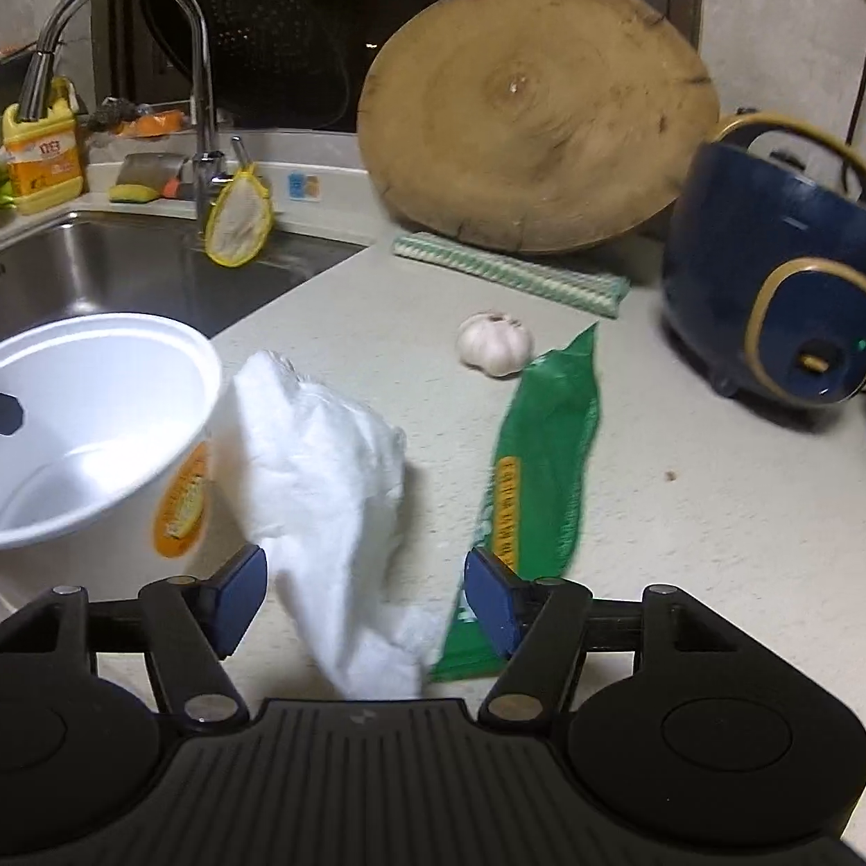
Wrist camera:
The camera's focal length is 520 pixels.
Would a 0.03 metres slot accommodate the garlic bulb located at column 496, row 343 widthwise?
no
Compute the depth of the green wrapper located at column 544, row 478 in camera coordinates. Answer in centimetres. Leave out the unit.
24.4
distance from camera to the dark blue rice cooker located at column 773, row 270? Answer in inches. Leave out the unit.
9.6
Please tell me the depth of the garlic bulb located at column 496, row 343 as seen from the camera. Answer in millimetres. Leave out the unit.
323
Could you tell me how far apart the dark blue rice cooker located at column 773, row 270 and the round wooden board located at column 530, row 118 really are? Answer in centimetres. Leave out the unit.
29.3
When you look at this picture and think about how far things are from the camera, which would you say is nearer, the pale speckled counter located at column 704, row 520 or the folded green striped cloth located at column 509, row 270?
pale speckled counter
